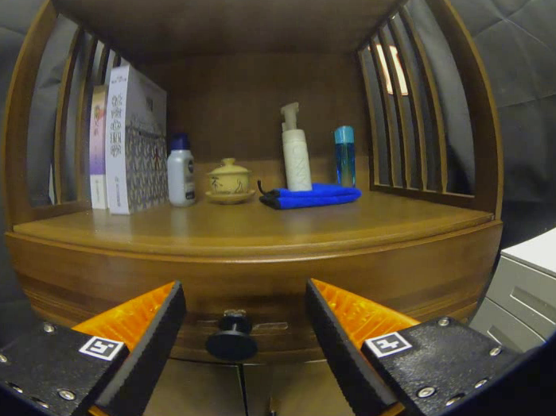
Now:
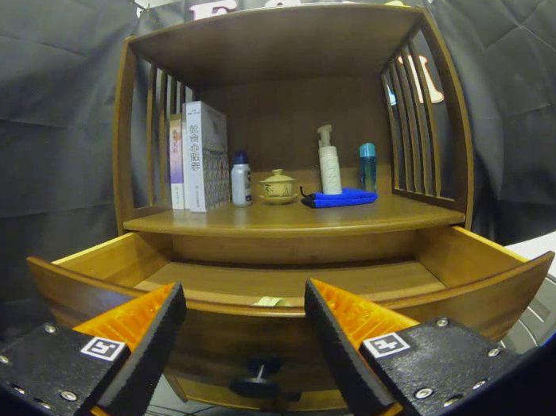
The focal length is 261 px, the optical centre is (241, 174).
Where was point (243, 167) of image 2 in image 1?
[182, 155]
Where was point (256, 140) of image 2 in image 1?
[204, 124]
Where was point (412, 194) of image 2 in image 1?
[402, 190]
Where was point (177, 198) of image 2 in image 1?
[98, 194]
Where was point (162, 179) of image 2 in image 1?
[81, 170]
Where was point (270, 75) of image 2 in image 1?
[224, 44]
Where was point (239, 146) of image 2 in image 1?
[179, 128]
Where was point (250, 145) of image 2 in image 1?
[196, 129]
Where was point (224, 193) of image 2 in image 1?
[160, 188]
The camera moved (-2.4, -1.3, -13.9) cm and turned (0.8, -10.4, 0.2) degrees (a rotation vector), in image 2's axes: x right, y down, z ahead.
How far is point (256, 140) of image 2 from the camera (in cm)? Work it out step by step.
In image 1: (204, 124)
Lens distortion: too large to triangulate
Depth by eye ≈ 69.6 cm
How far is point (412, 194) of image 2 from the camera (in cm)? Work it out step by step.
In image 1: (402, 190)
Lens distortion: too large to triangulate
Depth by eye ≈ 46.8 cm
